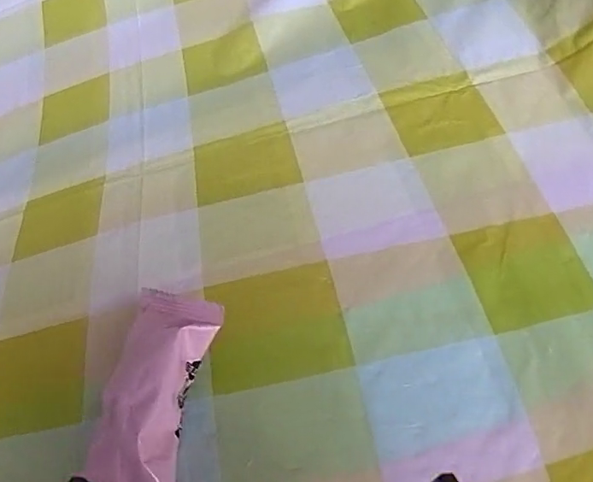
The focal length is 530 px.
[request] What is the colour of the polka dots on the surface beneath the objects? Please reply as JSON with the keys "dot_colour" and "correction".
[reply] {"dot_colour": null, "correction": "The surface has no polka dots; it has a checked pattern."}
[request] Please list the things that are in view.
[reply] A pink packet with dark markings lies on a checked cloth or sheet, and two small dark tips show at the bottom edge.
[request] I'd like to know which is nearer the camera: the pink packet near (x=155, y=411) or point (x=208, y=93).
[reply] The pink packet near (x=155, y=411).
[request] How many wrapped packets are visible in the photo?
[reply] One packet
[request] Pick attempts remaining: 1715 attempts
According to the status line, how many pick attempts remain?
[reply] 1715 attempts
[request] In three-dimensional space, how far apart are the pink packet near (x=155, y=411) and point (x=208, y=93)?
[reply] 234 mm.
